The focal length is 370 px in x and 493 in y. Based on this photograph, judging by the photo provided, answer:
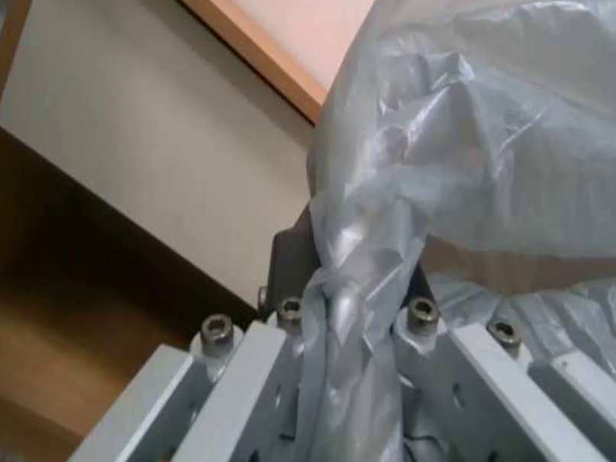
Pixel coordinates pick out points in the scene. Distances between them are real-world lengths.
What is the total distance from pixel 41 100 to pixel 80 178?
0.053m

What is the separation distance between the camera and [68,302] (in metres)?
0.515

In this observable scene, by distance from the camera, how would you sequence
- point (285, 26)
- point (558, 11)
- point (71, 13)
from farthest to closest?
1. point (285, 26)
2. point (71, 13)
3. point (558, 11)

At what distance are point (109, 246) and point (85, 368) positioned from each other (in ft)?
0.694

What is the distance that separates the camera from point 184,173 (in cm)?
31.7

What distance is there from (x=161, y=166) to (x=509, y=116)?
26.8 cm

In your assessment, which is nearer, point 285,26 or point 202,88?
point 202,88

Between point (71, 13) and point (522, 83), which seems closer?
point (522, 83)

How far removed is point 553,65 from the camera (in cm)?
13.1

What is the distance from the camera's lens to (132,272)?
2.089 ft

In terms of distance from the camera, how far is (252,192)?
329 mm

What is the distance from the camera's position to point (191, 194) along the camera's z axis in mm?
323

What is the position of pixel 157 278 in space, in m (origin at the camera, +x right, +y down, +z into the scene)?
(-0.270, 0.063, 0.669)

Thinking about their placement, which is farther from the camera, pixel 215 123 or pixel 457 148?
pixel 215 123

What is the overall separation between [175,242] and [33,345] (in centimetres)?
25.8

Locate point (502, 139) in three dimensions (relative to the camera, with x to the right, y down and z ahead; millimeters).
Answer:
(67, -24, 128)

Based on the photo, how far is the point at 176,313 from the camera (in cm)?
64.2

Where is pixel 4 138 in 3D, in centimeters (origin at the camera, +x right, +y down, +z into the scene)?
(-27.4, -6.2, 33.0)

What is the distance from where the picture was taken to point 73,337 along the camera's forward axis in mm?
487

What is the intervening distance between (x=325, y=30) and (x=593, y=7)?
1.735ft

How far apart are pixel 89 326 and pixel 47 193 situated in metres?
0.148

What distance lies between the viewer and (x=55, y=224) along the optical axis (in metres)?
0.588

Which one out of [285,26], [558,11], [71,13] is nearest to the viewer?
[558,11]
